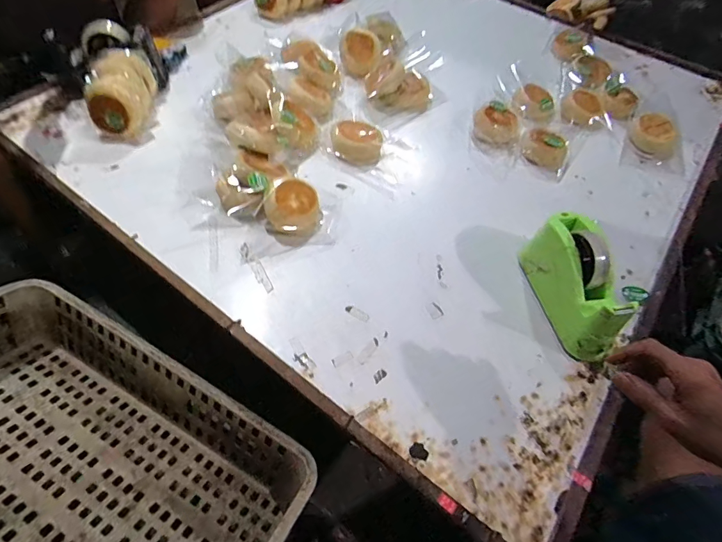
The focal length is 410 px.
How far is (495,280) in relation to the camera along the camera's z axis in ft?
2.170

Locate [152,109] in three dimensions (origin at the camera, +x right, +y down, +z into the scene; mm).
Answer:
(-426, -328, 844)

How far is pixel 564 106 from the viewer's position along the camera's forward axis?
90.5cm

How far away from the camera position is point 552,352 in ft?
1.959

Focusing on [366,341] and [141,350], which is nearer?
[366,341]

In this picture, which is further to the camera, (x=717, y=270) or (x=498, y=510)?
(x=717, y=270)

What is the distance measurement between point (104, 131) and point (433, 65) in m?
0.675

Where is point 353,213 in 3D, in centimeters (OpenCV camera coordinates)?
(-1.3, -10.0, 71.5)

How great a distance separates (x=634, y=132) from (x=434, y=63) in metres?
0.435

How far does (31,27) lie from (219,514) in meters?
1.080

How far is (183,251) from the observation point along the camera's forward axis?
65.5cm

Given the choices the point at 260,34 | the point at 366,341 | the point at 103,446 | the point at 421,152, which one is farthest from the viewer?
the point at 260,34

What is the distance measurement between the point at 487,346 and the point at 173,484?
1.763 ft

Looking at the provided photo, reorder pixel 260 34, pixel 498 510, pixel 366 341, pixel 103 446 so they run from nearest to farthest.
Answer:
pixel 498 510
pixel 366 341
pixel 103 446
pixel 260 34

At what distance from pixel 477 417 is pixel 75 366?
710 millimetres

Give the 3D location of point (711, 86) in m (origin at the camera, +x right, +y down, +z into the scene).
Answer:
(0.839, -0.442, 0.991)

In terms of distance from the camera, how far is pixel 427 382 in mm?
562

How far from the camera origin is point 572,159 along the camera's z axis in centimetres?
80.6

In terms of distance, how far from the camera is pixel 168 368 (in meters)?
0.670

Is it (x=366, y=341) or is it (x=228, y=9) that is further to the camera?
(x=228, y=9)

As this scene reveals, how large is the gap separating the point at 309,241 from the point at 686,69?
102.1 cm

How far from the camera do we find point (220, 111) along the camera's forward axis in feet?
2.626

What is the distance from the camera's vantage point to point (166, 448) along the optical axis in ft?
2.277
